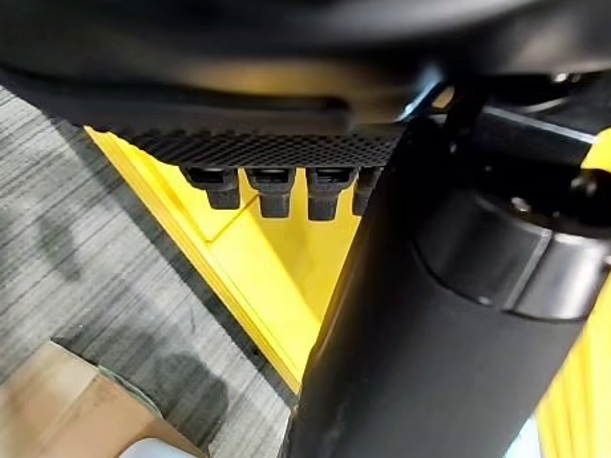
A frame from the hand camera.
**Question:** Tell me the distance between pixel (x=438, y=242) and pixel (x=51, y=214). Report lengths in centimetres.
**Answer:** 61.4

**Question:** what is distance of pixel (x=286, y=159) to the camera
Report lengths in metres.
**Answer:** 0.104

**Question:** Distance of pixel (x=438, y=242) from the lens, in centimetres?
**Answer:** 6.1

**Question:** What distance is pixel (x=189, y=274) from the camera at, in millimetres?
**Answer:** 703

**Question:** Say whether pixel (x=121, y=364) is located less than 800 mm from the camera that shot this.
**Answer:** yes

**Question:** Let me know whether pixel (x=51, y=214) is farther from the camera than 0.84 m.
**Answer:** no

